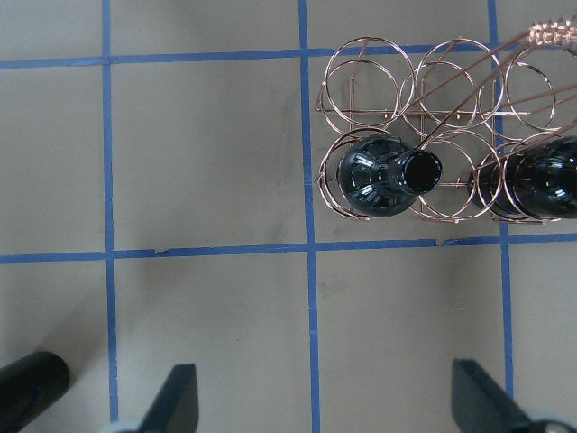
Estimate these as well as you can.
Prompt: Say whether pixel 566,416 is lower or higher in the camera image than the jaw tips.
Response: Pixel 566,416 is lower in the camera image.

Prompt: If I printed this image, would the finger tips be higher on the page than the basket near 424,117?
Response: No.

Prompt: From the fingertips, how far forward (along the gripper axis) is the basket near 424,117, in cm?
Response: 37.2 cm in the pointing direction.

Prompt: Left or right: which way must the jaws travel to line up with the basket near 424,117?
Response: Confirmed: right.

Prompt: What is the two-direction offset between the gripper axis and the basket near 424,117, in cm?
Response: Shift 15.1 cm to the right and 13.9 cm up.

